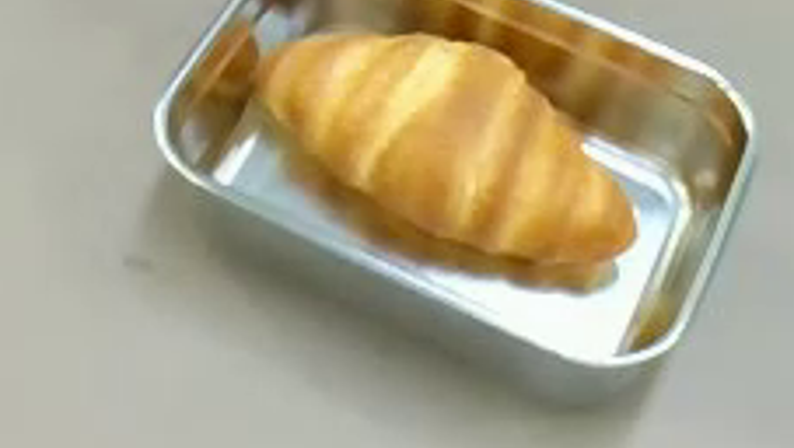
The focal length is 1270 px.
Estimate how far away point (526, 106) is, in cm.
43.9
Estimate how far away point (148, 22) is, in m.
0.492
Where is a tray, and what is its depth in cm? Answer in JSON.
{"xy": [662, 117], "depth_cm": 45.2}
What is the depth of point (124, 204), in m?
0.449
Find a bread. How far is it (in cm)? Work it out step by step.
Position in the image: (428, 124)
Edges: (277, 50), (633, 228)
Size in pixels = sqrt((633 - 277)^2 + (228 - 50)^2) = 398 px
True size ≈ 14.3 cm
Depth = focal length * true size / size in pixels = 1270 * 14.3 / 398 = 45.6 cm
